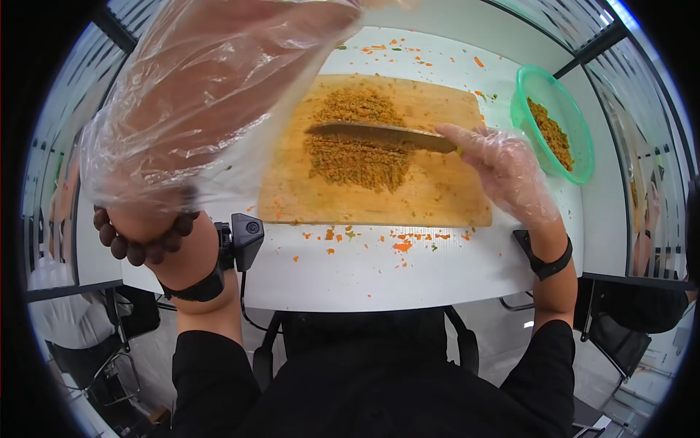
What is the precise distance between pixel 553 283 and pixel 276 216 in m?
0.394

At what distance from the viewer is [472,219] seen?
27.7 centimetres

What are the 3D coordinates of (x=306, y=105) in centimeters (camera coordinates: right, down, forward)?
(-7.7, -17.4, 26.6)

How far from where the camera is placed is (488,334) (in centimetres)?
109.1

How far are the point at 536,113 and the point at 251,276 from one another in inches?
23.36

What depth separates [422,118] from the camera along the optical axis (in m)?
0.275

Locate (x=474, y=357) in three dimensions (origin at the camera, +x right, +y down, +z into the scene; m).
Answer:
(0.252, 0.283, 0.400)

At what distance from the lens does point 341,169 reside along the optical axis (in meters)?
0.262

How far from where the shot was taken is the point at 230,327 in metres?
0.193

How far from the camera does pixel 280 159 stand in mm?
263

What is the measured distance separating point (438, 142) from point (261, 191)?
224mm

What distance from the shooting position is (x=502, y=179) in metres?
0.194

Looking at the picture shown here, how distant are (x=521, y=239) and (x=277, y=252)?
14.10 inches

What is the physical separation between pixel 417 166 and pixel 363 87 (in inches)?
5.46

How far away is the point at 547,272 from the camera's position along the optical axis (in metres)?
0.216

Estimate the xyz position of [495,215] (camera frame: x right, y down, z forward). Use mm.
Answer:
(204, -26, 302)

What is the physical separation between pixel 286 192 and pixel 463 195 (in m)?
0.230

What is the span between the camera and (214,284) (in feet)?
0.517
